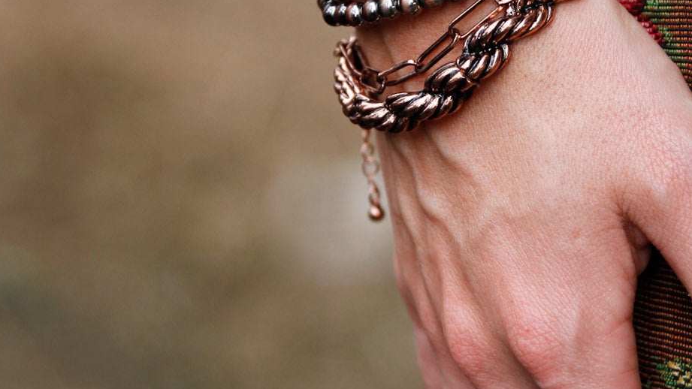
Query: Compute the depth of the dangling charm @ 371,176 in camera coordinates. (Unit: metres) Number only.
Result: 0.470
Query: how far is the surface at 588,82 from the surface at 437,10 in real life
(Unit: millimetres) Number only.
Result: 38
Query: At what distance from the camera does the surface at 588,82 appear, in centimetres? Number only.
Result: 39.1
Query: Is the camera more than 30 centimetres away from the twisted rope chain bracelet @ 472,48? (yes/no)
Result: Yes
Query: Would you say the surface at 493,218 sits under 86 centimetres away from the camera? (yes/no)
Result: Yes
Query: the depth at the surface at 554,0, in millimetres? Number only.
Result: 396
